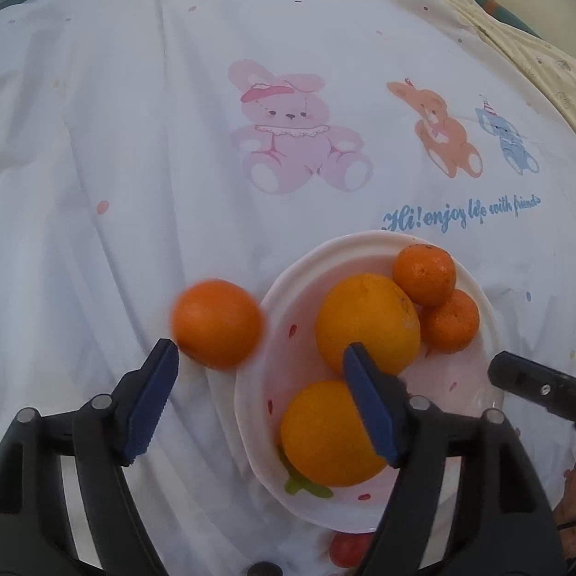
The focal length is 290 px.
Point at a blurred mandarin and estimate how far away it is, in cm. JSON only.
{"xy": [217, 328], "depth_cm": 12.8}
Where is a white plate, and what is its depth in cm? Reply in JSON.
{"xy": [483, 404], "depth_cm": 14.5}
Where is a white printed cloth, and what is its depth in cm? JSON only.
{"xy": [119, 161], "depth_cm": 17.7}
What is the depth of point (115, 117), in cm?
18.5
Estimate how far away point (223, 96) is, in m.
0.213
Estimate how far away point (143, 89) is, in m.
0.196
